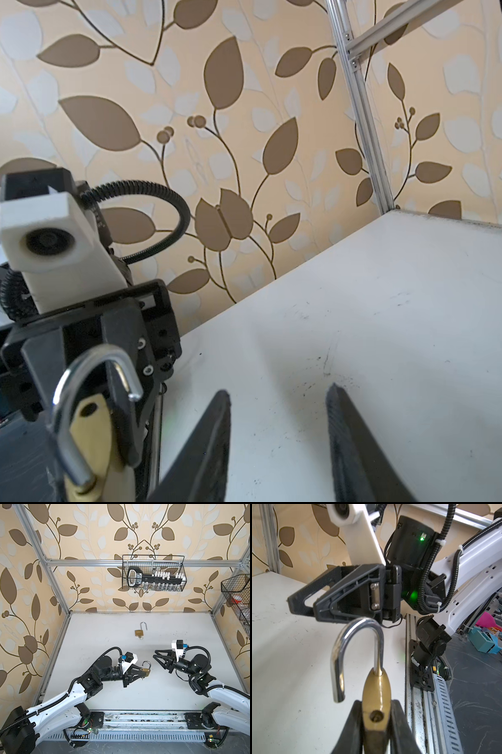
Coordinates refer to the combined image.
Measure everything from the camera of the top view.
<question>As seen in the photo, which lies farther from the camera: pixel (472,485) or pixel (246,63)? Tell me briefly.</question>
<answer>The more distant is pixel (246,63).</answer>
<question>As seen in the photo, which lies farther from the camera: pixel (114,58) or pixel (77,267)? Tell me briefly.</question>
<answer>The more distant is pixel (114,58).</answer>
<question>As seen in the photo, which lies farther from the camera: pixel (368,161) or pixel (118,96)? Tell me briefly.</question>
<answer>The more distant is pixel (368,161).</answer>
